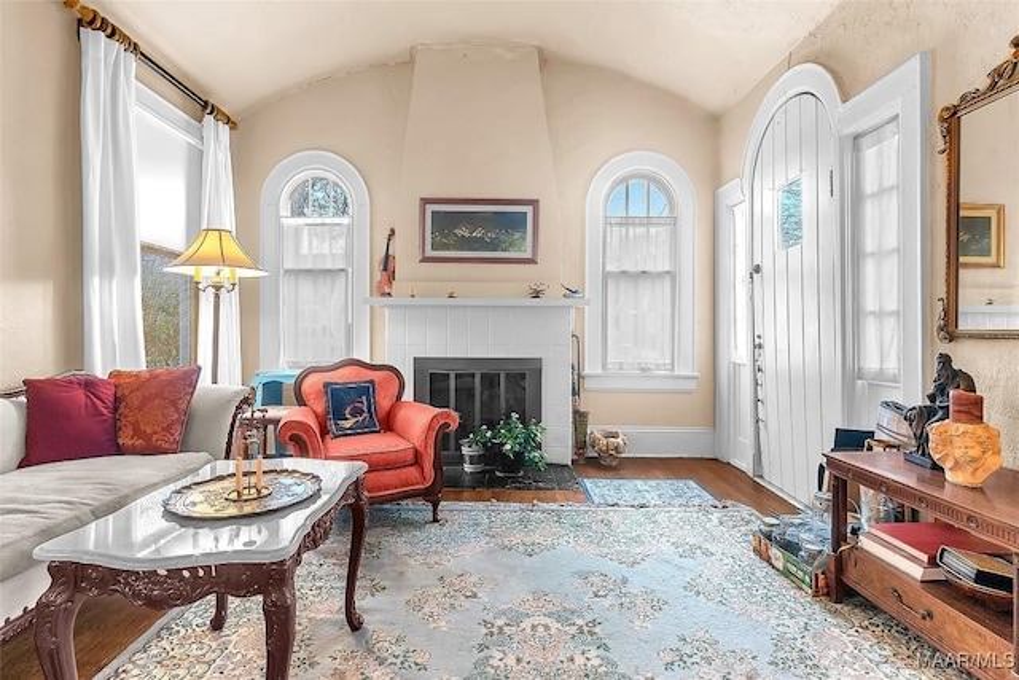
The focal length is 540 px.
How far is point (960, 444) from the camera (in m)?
1.818
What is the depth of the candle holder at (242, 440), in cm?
171.7
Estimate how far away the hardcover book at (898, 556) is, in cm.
198.7
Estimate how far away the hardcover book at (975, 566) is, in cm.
175.7
